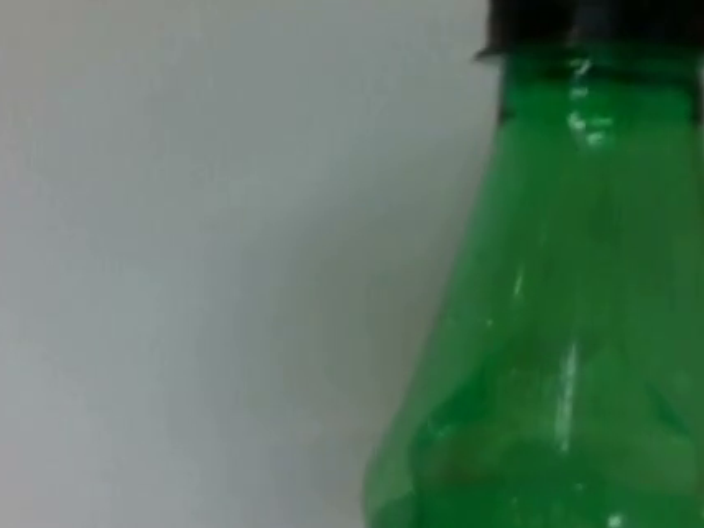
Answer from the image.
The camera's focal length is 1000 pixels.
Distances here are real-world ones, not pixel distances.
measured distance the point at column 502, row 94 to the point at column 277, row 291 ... 5.0 cm
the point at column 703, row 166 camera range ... 17.1 cm
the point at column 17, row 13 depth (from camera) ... 16.5 cm
